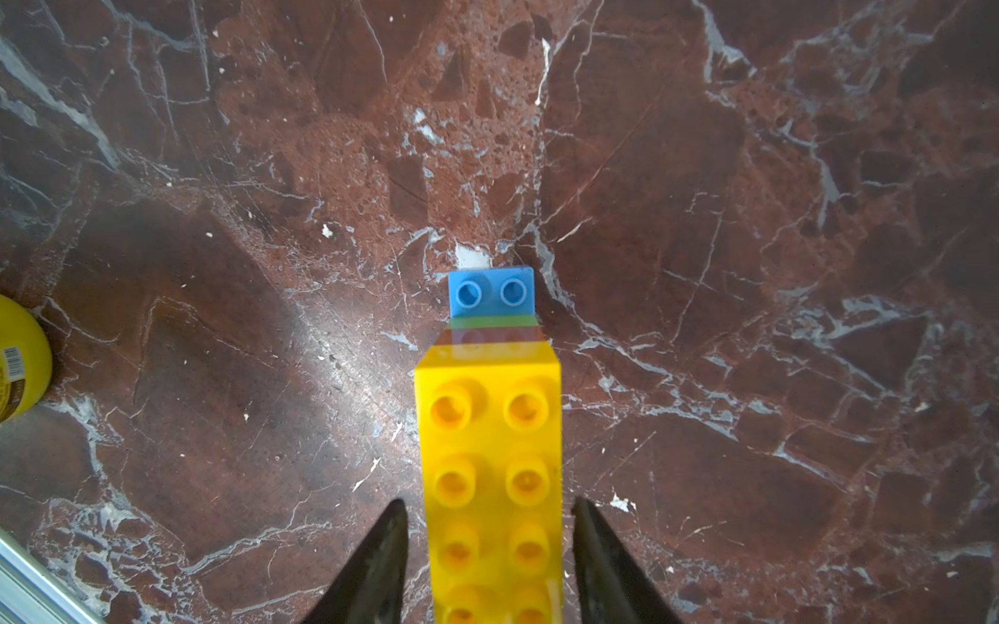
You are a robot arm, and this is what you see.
Q: Estimate how far the yellow brick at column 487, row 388 sits to the left or right of the gripper tips. [millimeters] Roughly is fine. Just the number. Use signs: + is right.
A: -1
